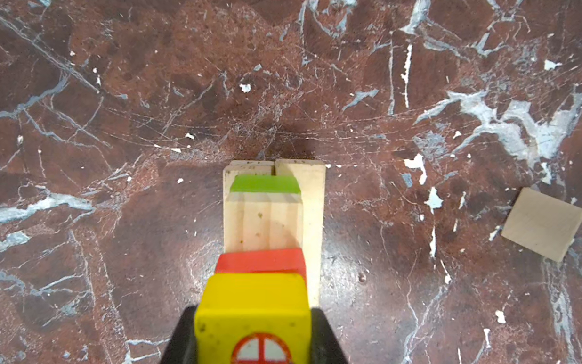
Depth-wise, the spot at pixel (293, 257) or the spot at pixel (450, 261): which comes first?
The spot at pixel (293, 257).

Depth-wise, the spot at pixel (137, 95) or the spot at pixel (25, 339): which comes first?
The spot at pixel (137, 95).

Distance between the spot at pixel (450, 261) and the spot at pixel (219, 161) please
About 15.0 cm.

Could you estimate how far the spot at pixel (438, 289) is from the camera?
About 21.1 cm.

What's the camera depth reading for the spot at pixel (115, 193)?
About 18.5 cm.

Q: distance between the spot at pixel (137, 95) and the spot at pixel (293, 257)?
About 13.1 cm.

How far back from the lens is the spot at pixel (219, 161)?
About 18.5 cm.

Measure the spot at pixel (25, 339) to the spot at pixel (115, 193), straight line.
About 11.1 cm.

